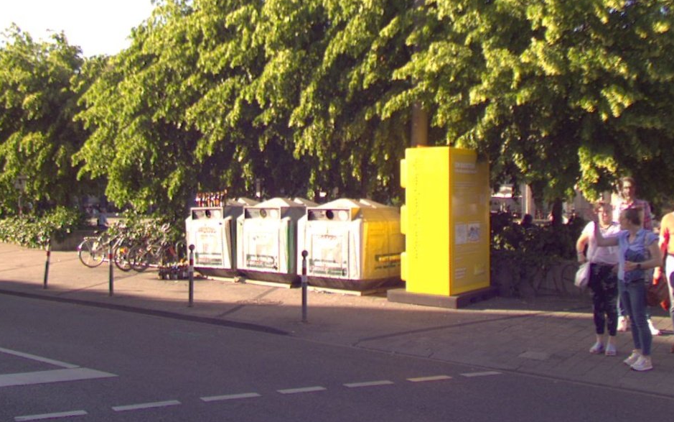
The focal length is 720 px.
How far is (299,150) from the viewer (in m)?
13.8

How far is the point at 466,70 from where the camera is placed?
11.9 metres

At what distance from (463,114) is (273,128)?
426 cm

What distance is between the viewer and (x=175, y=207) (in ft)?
57.2

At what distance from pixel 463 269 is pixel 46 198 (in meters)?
17.5

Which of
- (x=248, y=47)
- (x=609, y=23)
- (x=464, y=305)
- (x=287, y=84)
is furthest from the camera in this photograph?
(x=248, y=47)

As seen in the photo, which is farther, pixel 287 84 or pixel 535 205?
pixel 287 84

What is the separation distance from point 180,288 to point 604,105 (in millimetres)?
8076

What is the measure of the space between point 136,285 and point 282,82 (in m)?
4.99

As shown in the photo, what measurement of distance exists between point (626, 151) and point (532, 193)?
8.07 ft

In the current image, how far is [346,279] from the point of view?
40.5 feet

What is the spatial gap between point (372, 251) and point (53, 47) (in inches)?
699

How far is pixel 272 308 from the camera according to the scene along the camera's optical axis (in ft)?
37.3

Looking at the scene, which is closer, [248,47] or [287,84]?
[287,84]

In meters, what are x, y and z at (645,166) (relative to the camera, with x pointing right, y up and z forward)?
(4.85, 0.70, 11.86)

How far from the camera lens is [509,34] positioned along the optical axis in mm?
11769

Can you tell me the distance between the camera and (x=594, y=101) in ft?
35.0

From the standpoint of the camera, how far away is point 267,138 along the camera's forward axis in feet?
47.2

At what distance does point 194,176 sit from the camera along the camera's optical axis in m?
16.7

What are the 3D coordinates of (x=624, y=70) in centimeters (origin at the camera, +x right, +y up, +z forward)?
(392, 187, 1019)

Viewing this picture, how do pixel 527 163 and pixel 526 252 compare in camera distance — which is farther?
pixel 526 252

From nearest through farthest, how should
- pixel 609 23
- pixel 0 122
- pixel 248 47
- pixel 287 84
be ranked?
pixel 609 23 < pixel 287 84 < pixel 248 47 < pixel 0 122

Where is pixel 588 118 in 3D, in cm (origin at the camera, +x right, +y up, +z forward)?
(373, 134, 1108)
